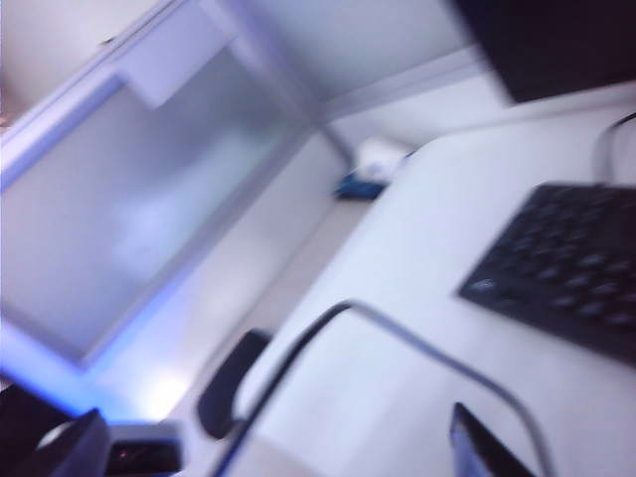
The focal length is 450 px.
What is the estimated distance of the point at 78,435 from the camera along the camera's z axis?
0.082 m

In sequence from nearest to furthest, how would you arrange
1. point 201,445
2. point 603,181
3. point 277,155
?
point 603,181
point 201,445
point 277,155

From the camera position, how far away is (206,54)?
28.74 inches

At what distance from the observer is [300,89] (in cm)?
80.5

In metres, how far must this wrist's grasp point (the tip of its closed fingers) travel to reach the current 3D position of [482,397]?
0.279

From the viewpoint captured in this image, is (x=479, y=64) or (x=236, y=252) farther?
(x=236, y=252)

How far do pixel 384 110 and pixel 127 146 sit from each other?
0.399 meters

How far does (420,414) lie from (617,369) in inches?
5.56

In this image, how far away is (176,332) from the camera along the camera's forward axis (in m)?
0.729

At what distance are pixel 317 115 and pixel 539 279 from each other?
1.898ft

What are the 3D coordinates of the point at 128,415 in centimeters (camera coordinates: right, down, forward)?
(-30.0, 27.5, 69.9)

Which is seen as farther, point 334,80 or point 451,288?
point 334,80

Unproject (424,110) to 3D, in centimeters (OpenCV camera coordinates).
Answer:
(14.6, -18.2, 65.4)

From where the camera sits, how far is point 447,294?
427mm

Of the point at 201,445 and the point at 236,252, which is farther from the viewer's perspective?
the point at 236,252

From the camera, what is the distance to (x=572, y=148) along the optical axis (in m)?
0.456

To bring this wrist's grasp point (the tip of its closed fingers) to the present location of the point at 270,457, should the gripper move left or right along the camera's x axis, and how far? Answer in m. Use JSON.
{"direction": "left", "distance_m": 0.051}

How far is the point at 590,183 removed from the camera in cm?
40.7

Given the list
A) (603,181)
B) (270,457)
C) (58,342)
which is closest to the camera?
(603,181)

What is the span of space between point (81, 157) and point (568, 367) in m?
0.658

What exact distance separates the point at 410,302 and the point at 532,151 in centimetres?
21.6

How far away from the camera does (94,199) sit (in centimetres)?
67.4

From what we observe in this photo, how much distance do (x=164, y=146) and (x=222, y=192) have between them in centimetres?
11.8

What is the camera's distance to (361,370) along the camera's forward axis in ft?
1.422

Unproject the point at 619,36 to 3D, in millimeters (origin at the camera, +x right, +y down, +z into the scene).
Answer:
(207, -140, 316)

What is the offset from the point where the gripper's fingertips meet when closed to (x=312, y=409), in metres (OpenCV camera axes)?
(-0.002, 0.131, 0.344)

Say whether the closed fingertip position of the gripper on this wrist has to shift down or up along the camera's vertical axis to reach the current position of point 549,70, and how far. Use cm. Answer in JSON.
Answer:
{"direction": "up", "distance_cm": 17.5}
